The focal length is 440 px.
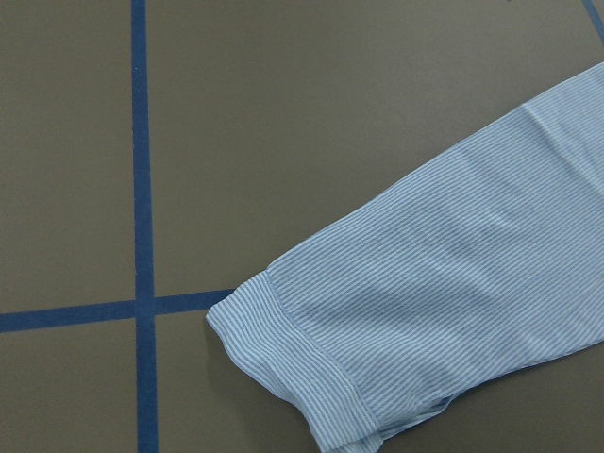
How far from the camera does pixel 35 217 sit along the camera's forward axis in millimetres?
248

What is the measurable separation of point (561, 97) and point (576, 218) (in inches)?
4.21

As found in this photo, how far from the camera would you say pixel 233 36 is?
12.59 inches

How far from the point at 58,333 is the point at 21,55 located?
18.5 cm

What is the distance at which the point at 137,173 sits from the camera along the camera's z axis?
26.9cm

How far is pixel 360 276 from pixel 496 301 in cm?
9.0

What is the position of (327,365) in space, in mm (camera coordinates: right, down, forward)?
(13, 72, 231)

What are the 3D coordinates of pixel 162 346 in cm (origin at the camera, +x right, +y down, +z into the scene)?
(-7.5, 6.3, 23.5)

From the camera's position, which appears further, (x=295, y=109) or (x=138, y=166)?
(x=295, y=109)

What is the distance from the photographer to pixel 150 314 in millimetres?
240

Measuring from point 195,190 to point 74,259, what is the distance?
7.8cm

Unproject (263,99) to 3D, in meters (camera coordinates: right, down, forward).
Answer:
(-0.027, -0.090, 0.304)

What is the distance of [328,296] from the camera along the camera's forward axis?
255mm

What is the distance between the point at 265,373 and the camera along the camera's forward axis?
0.733ft

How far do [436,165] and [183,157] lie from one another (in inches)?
6.73

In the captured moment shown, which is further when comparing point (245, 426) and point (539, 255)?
point (539, 255)

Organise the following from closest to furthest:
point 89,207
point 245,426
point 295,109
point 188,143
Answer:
point 245,426
point 89,207
point 188,143
point 295,109

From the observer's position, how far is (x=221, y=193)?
27.3 centimetres

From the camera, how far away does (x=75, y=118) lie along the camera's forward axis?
0.901 feet

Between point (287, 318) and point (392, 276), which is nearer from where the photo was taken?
point (287, 318)

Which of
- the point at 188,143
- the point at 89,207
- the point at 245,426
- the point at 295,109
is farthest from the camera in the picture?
the point at 295,109

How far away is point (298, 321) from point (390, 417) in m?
0.069

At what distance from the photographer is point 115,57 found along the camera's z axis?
29.6cm
